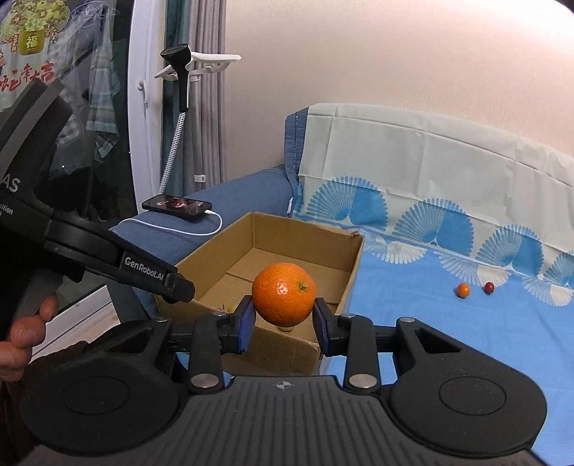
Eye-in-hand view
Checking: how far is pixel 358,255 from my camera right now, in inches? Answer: About 19.7 inches
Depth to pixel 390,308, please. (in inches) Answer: About 21.5 inches
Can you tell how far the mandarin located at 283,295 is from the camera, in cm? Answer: About 12.9 centimeters
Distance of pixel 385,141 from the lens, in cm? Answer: About 76.4 centimeters
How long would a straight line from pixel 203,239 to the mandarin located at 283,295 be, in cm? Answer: About 42.9 centimeters
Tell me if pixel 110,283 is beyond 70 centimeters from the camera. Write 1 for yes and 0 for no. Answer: 0
